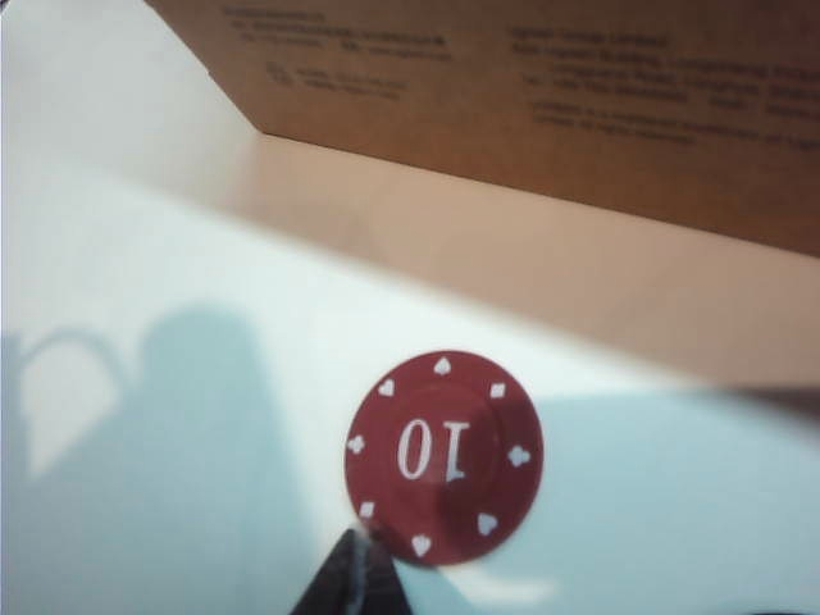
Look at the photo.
Would lining up on the chip mean heading right?
Yes

Would the gripper still be short of the box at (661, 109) after advancing 1.4 centimetres in the direction it points?
Yes

Left or right of the claw is the box?
Right

gripper pushed 3 centimetres where it points... still short of the chip?
No

